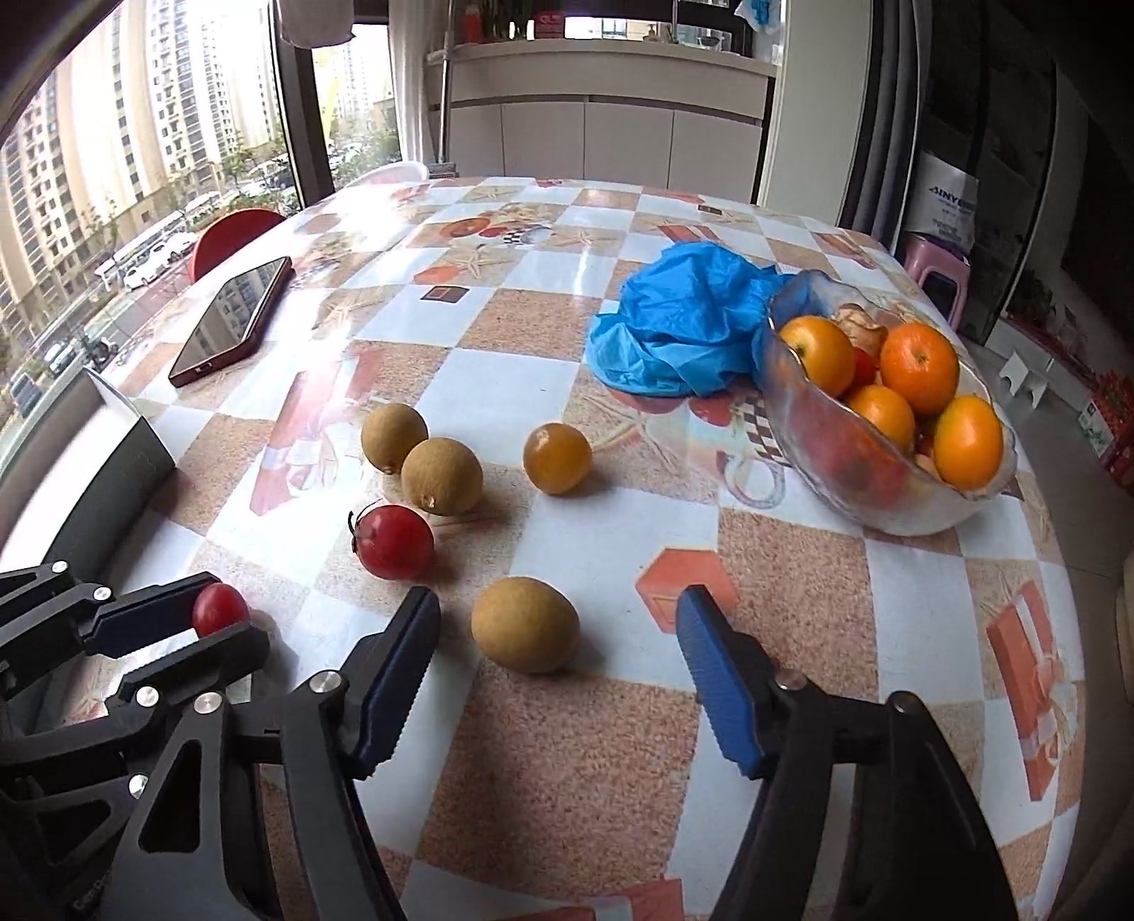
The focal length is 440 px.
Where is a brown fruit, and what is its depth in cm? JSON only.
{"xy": [524, 623], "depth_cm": 10.0}
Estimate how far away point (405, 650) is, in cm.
8.7
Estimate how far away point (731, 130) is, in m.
0.951
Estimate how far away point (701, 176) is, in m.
1.111
